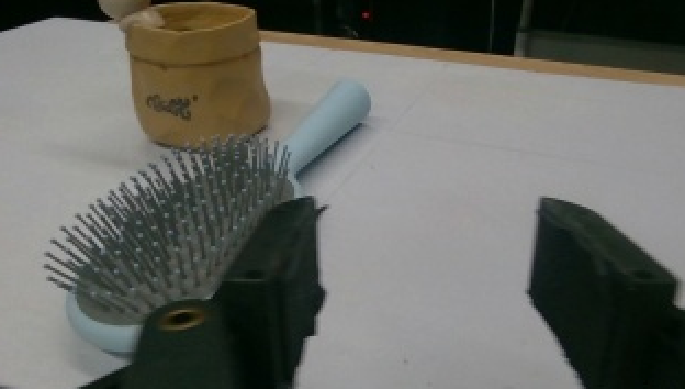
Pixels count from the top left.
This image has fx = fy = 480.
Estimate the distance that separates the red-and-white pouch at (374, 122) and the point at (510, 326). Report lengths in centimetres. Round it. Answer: no red-and-white pouch in view
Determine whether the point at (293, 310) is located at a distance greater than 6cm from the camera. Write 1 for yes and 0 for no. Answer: 1
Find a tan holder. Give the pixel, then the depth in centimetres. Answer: (198, 75), 28cm
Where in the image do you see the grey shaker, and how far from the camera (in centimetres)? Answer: not visible
